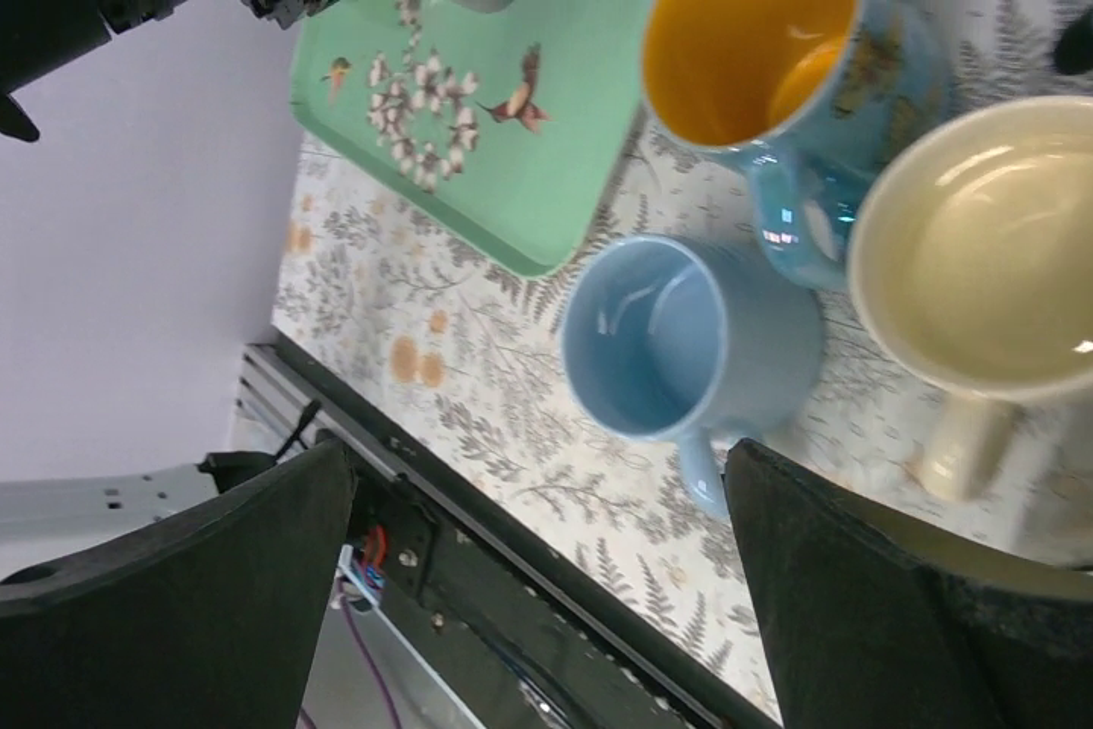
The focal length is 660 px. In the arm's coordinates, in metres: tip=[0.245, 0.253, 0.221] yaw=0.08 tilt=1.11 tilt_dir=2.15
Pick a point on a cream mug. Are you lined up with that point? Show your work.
Cream mug: at (1014, 258)
Where the gripper would land if it went straight down: (868, 419)
Error right in the image ≈ 0.058 m
Error up in the image ≈ 0.066 m
Image right, in the arm's axes = (cos(yaw), sin(yaw)) = (cos(0.08), sin(0.08)) = (0.997, 0.080)
Image up, in the arm's axes = (-sin(yaw), cos(yaw)) = (-0.080, 0.997)
Move = error right * image right + error up * image up = 0.058 * (0.997, 0.080) + 0.066 * (-0.080, 0.997) = (0.053, 0.070) m
Goal = tip + move = (0.245, 0.253) + (0.053, 0.070) = (0.298, 0.323) m
Distance to move = sqrt(0.053^2 + 0.070^2) = 0.088 m
Lined up (within 0.02 m)? 0.088 >= 0.02, so no
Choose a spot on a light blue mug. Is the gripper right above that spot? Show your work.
Light blue mug: at (692, 334)
Where the gripper would land if it went straight down: (868, 419)
Error right in the image ≈ -0.087 m
Error up in the image ≈ 0.044 m
Image right, in the arm's axes = (cos(yaw), sin(yaw)) = (cos(0.08), sin(0.08)) = (0.997, 0.080)
Image up, in the arm's axes = (-sin(yaw), cos(yaw)) = (-0.080, 0.997)
Move = error right * image right + error up * image up = -0.087 * (0.997, 0.080) + 0.044 * (-0.080, 0.997) = (-0.090, 0.037) m
Goal = tip + move = (0.245, 0.253) + (-0.090, 0.037) = (0.155, 0.290) m
Distance to move = sqrt((-0.090)^2 + 0.037^2) = 0.097 m
Lined up (within 0.02 m)? 0.097 >= 0.02, so no
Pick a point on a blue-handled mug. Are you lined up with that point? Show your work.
Blue-handled mug: at (835, 79)
Where the gripper would land if it went straight down: (868, 419)
Error right in the image ≈ 0.032 m (measured in the arm's xy plane; from this camera angle, the point appears left of the landing spot)
Error up in the image ≈ 0.110 m
Image right, in the arm's axes = (cos(yaw), sin(yaw)) = (cos(0.08), sin(0.08)) = (0.997, 0.080)
Image up, in the arm's axes = (-sin(yaw), cos(yaw)) = (-0.080, 0.997)
Move = error right * image right + error up * image up = 0.032 * (0.997, 0.080) + 0.110 * (-0.080, 0.997) = (0.023, 0.112) m
Goal = tip + move = (0.245, 0.253) + (0.023, 0.112) = (0.268, 0.365) m
Distance to move = sqrt(0.023^2 + 0.112^2) = 0.114 m
Lined up (within 0.02 m)? 0.114 >= 0.02, so no
